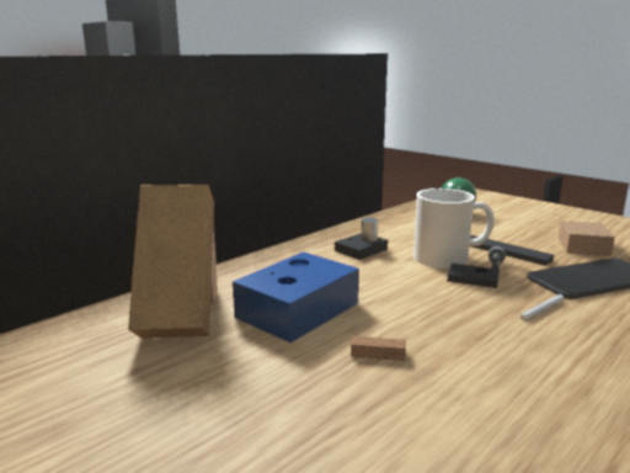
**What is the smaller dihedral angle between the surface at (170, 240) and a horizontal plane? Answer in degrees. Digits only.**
50

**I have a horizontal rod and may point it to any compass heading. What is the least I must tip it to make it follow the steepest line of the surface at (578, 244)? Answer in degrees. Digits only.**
90

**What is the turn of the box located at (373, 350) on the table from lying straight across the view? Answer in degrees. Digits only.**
9

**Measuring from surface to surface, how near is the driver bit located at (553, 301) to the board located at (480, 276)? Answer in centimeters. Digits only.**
6

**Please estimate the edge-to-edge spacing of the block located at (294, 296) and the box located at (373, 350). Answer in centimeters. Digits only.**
5

